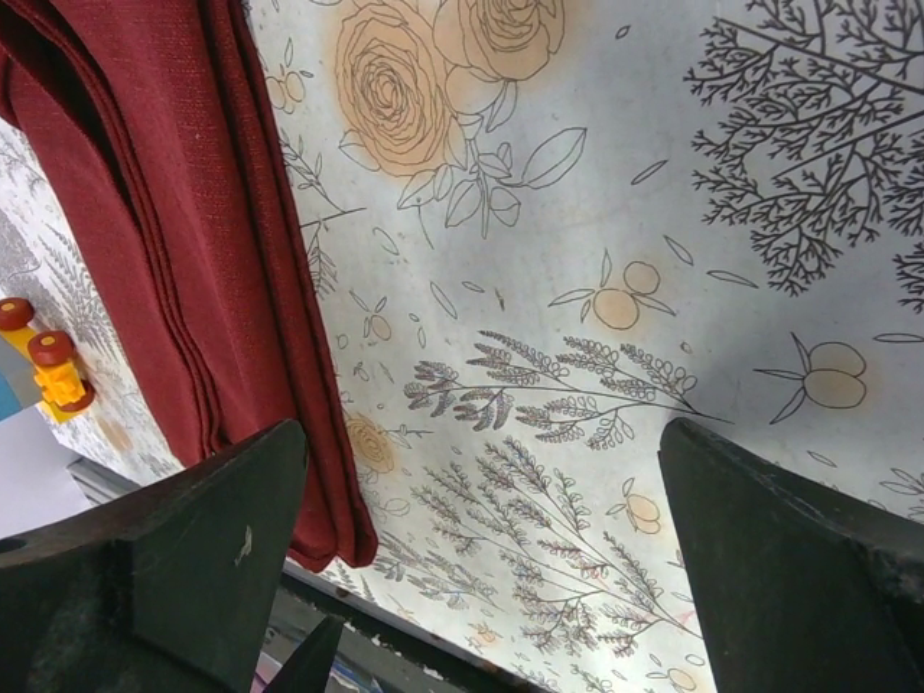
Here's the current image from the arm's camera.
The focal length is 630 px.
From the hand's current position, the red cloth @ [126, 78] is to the left.
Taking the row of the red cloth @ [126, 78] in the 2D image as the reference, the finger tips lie below it.
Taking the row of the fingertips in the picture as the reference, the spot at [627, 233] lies above it.
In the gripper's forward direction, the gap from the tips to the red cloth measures 124 millimetres.
